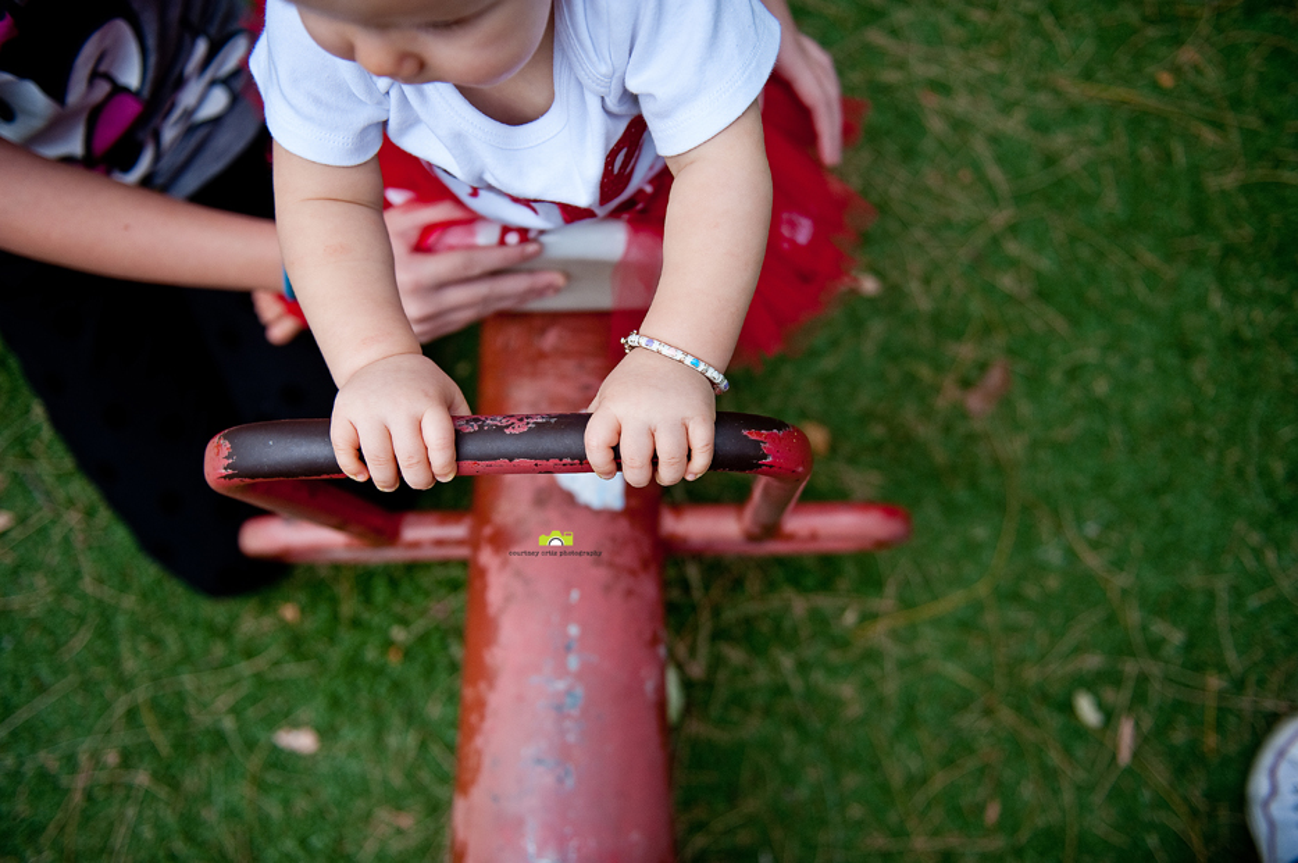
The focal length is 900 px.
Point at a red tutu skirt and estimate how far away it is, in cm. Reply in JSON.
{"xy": [788, 252], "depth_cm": 50.7}
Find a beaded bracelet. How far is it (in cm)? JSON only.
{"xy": [678, 357], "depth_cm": 34.9}
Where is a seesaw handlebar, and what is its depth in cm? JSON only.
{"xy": [484, 450], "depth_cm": 32.5}
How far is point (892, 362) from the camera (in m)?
0.741
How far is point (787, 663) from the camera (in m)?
0.685
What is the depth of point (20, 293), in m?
0.546
